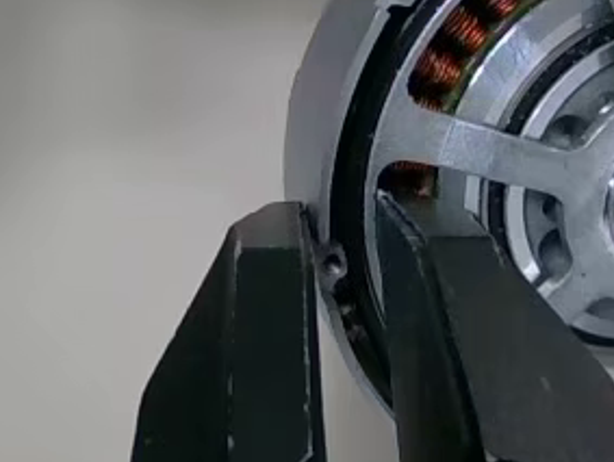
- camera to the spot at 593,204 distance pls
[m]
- approximately 0.101 meters
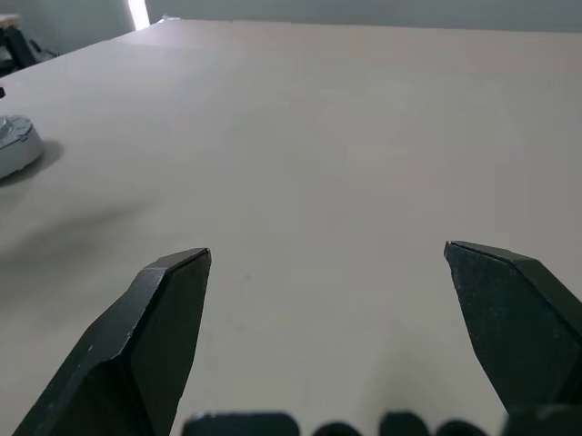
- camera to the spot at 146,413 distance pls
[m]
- approximately 0.063 meters
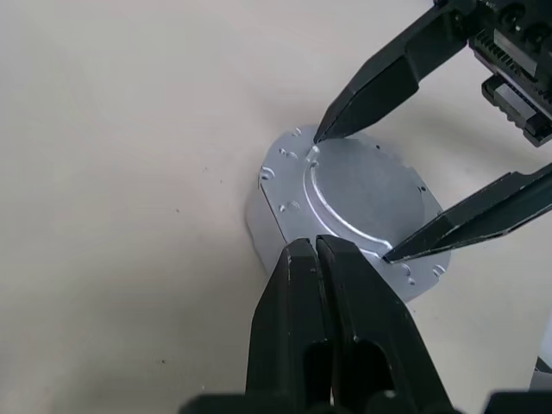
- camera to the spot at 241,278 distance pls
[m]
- approximately 0.147 meters
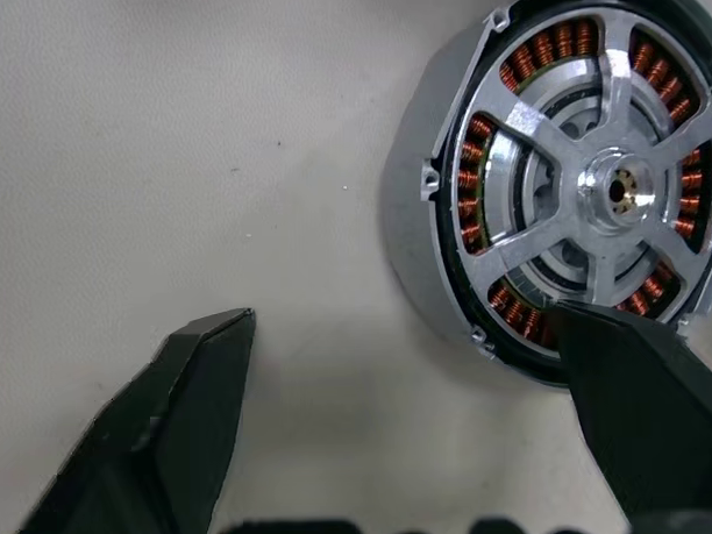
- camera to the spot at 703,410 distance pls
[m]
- approximately 0.062 meters
